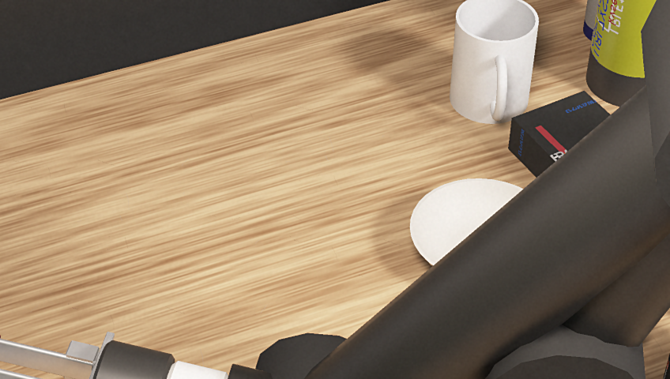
Operator: If you stretched a string from pixel (513, 44) straight to the mug at (493, 65), how long would it be, in m?
Robot: 0.03m.
Operator: What depth would a depth sensor at the camera report for the mug at (493, 65), in m?
Robot: 1.30m.
Operator: Estimate the true distance between pixel (358, 272) and pixel (517, 136). [m]
Robot: 0.22m.
Operator: So how far away from us is pixel (601, 61) in this picture, in m?
Robot: 1.35m.
Operator: how far apart pixel (459, 212) and pixel (420, 213)
[m]
Robot: 0.04m.
Operator: Along the viewing direction, how far away is pixel (42, 143), in m?
Robot: 1.33m.
Operator: Work out how far pixel (42, 143) is from pixel (601, 61). [m]
Robot: 0.56m.
Operator: Find the depth of pixel (358, 272). [m]
Robot: 1.20m.
